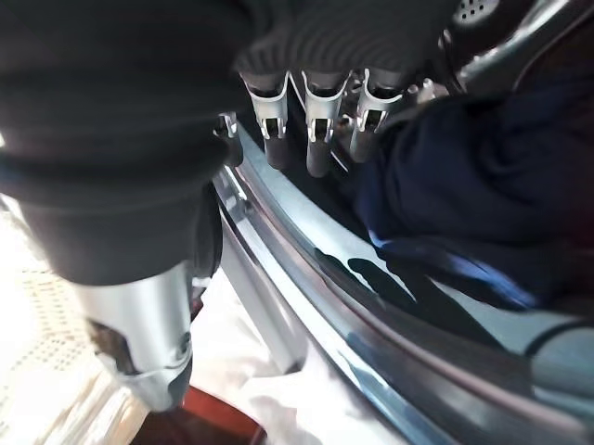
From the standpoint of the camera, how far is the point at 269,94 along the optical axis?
12.6 cm

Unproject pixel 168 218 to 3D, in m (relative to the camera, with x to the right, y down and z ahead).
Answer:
(-0.025, -0.004, 0.065)

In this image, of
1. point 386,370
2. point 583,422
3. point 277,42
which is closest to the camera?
point 277,42

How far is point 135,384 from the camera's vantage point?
0.285 ft

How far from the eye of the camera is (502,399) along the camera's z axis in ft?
0.347

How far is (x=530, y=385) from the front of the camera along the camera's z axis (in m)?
0.105

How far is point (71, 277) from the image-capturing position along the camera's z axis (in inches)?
2.64

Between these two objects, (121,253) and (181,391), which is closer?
(121,253)

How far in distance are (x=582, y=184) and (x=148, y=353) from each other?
201 mm

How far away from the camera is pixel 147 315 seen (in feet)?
0.251

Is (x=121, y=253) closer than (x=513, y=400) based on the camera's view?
Yes

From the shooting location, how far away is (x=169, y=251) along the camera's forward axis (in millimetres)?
70

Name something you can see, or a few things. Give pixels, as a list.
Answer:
- dark blue garment [463,176]

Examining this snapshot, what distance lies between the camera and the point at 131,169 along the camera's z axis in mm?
55

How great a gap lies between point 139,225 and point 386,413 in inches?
5.19

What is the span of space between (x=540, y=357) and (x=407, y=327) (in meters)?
0.052

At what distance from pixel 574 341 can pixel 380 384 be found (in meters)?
0.081

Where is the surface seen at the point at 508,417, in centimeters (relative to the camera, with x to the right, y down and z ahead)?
(8.0, 6.4, 10.4)
